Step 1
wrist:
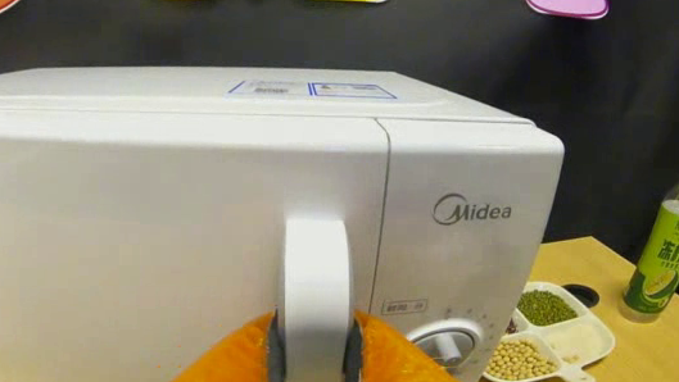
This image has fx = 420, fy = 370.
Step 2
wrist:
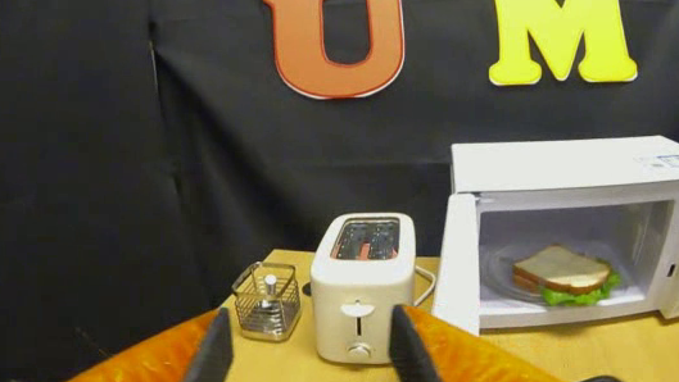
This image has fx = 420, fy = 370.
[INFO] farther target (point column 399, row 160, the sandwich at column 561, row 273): point column 399, row 160
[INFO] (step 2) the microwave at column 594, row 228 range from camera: 22.6 inches
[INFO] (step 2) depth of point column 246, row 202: 33.8 inches
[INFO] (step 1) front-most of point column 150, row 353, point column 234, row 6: point column 150, row 353
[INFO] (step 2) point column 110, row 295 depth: 27.3 inches
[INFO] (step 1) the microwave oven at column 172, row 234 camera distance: 5.1 inches
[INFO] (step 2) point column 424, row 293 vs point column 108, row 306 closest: point column 424, row 293
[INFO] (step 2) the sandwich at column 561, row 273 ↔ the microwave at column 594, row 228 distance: 6.5 inches
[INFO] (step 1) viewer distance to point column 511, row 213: 5.7 inches
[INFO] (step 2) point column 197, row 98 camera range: 29.9 inches
